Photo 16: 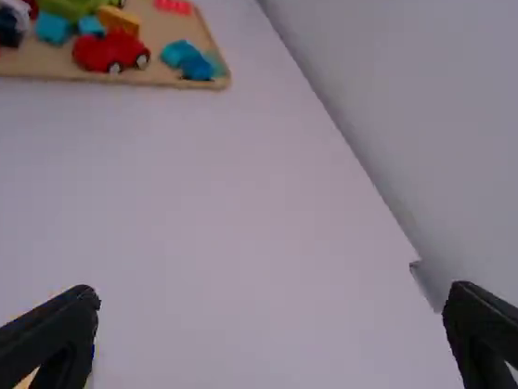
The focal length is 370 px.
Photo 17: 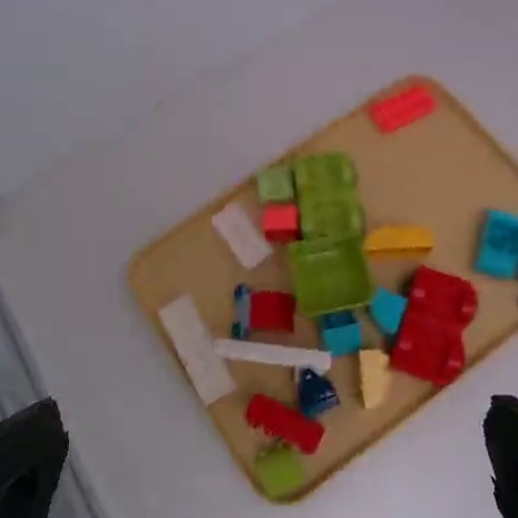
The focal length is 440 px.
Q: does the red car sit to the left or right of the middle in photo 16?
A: Left.
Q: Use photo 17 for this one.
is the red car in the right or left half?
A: Right.
